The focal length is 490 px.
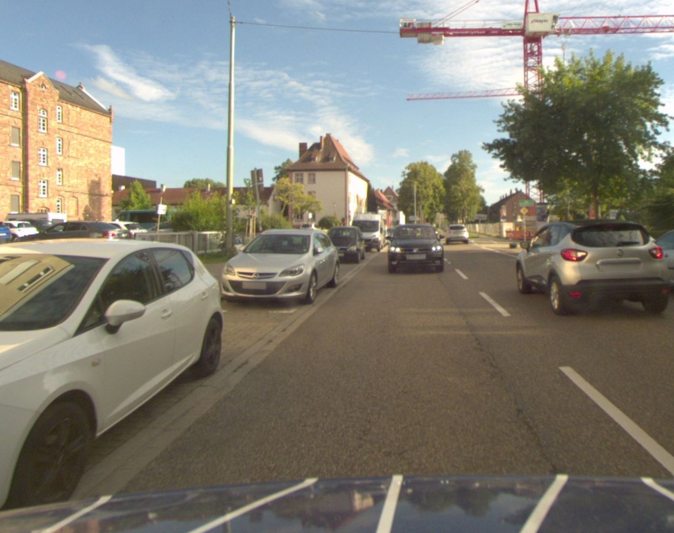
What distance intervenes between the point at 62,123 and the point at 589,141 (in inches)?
2479

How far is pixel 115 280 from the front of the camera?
3.82 metres

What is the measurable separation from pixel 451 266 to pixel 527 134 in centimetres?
1032

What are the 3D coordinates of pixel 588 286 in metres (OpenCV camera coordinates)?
(3.41, 0.27, 6.17)

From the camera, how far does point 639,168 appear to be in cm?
2378

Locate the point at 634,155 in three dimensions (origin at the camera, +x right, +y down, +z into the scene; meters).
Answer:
(16.35, -5.99, 24.24)

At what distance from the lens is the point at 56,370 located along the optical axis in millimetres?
3103

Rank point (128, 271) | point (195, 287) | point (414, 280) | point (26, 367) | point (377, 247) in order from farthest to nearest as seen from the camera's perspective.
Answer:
point (377, 247), point (414, 280), point (195, 287), point (128, 271), point (26, 367)

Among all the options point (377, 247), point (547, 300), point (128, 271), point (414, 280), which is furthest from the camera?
point (377, 247)

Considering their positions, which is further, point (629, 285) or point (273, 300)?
point (273, 300)

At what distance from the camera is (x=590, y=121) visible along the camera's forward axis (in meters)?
22.4

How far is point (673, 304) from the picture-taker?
5.89 metres

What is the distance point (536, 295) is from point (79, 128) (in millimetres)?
71097

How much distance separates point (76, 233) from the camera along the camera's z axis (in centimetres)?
2198

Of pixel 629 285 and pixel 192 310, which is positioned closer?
pixel 192 310

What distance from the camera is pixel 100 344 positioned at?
10.9 ft

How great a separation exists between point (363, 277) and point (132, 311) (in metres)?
12.0

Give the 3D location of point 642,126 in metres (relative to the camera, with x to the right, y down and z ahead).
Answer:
(15.89, -7.18, 22.85)

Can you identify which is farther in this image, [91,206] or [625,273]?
[91,206]

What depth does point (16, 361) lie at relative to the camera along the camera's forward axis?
3077mm

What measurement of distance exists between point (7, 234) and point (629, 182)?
120 feet

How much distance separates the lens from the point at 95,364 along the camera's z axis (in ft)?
11.2

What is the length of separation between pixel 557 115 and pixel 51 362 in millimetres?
27168
